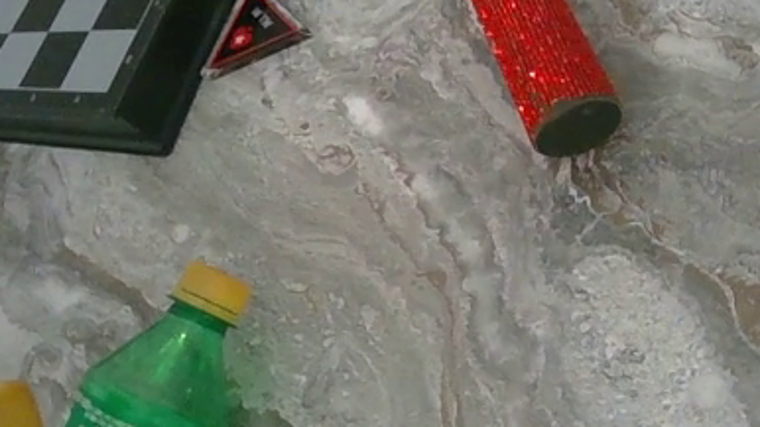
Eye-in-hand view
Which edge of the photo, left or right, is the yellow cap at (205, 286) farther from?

Right

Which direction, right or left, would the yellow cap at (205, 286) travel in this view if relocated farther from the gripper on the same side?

Left

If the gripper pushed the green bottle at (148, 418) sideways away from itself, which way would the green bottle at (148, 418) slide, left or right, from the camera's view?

Left

